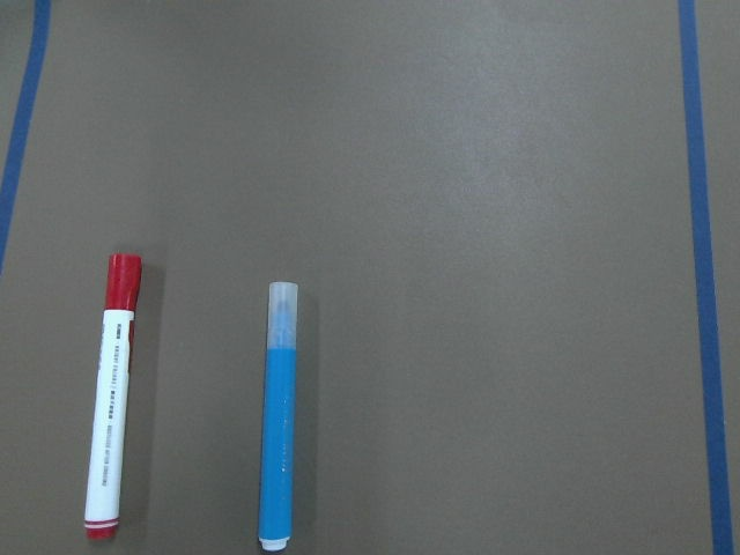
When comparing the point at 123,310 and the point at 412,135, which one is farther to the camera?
the point at 412,135

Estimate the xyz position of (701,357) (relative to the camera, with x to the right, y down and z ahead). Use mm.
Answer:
(178, 44, 286)

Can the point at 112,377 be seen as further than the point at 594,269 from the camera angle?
No

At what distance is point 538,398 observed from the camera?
0.28 metres

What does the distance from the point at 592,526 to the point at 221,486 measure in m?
0.19

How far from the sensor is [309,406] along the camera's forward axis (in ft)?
0.93

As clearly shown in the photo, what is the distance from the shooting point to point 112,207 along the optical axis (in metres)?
0.31

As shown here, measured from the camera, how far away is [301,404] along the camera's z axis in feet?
0.94

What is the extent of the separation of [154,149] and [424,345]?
0.643ft

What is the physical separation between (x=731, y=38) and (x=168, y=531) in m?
0.43

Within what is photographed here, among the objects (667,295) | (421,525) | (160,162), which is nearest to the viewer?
(421,525)

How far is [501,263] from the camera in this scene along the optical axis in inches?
11.77

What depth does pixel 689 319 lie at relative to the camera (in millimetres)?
291

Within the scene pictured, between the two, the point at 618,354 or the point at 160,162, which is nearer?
the point at 618,354

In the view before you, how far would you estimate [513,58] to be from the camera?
12.81 inches

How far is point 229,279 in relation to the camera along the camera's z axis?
0.30 metres

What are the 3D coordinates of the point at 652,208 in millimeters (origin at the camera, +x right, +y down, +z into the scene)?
(161, -38, 304)

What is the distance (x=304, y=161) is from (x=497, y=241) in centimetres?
12.1

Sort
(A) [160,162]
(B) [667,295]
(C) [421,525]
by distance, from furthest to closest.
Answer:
(A) [160,162]
(B) [667,295]
(C) [421,525]

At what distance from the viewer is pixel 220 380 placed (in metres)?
0.29

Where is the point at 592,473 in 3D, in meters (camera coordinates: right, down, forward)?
(0.115, 0.102, 0.275)

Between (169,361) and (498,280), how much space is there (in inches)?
7.35

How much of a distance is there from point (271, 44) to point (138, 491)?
268 millimetres
